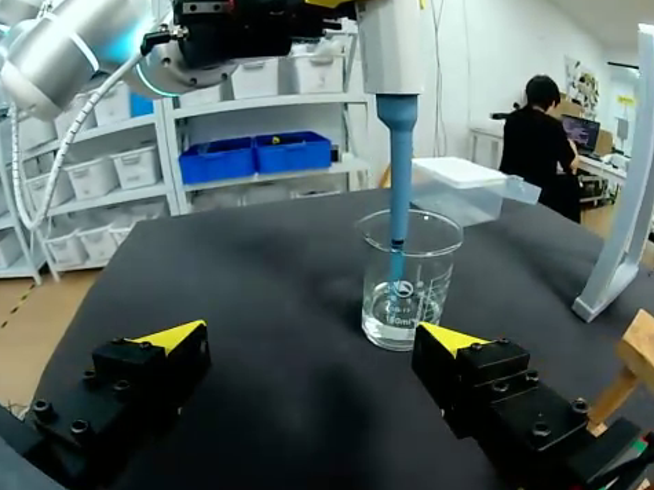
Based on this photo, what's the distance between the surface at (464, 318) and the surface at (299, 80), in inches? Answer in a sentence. The segment joining the surface at (464, 318) and the surface at (299, 80) has a length of 60in.
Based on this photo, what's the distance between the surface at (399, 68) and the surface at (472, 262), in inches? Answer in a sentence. The segment joining the surface at (399, 68) and the surface at (472, 262) has a length of 9in.
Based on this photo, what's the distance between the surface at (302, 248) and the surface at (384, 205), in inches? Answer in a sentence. The segment joining the surface at (302, 248) and the surface at (384, 205) has a length of 7in.
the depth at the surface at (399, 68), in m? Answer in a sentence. The surface at (399, 68) appears at a camera distance of 0.11m.
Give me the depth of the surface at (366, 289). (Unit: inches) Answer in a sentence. The z-distance from the camera to the surface at (366, 289) is 7in.
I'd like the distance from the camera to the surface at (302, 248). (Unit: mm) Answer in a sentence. Looking through the camera, the surface at (302, 248) is about 327mm away.
